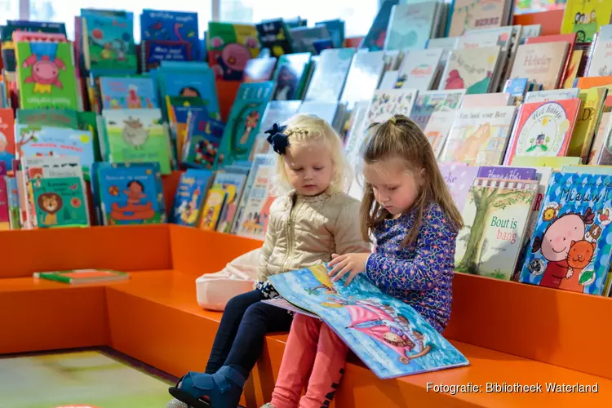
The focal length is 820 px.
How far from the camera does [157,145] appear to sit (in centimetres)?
498

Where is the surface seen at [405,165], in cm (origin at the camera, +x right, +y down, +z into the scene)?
(33, -13, 271)

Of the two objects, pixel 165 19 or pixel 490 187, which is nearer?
pixel 490 187

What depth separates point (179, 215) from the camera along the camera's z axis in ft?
15.8

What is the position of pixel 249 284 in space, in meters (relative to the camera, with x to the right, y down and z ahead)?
(-0.24, 0.35, 3.51)

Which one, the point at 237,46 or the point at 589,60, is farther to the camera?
the point at 237,46

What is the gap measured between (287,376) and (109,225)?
91.6 inches

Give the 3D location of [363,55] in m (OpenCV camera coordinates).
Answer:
(0.31, -0.81, 4.44)

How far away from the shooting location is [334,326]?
2504 millimetres

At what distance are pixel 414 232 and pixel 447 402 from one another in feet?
2.00

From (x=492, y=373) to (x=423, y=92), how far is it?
1.66m

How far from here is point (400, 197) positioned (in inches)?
106

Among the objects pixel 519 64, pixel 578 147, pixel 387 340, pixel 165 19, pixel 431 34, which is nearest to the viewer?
pixel 387 340

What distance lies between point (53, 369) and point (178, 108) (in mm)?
2045

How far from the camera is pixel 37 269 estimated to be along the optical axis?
14.5 ft

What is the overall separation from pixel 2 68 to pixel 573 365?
3.84 metres

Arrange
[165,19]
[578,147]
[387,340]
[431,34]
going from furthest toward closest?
1. [165,19]
2. [431,34]
3. [578,147]
4. [387,340]

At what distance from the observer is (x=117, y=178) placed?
4.74m

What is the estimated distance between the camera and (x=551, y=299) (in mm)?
2672

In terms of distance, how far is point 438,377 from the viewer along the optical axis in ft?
7.99

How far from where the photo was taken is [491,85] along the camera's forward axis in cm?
370

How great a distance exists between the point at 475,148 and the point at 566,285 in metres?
0.84
